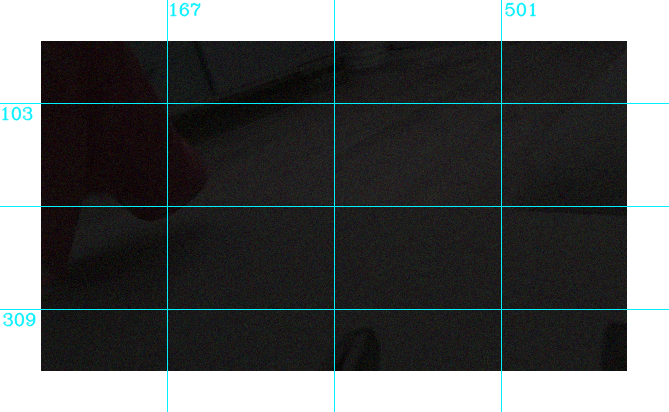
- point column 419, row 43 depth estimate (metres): 4.26
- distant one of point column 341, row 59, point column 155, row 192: point column 341, row 59
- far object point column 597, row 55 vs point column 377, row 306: point column 597, row 55
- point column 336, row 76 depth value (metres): 3.60
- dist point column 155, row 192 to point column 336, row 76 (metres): 3.27
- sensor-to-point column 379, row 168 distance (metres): 1.81
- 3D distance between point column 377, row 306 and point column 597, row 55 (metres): 3.08
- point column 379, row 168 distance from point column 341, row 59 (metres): 1.71
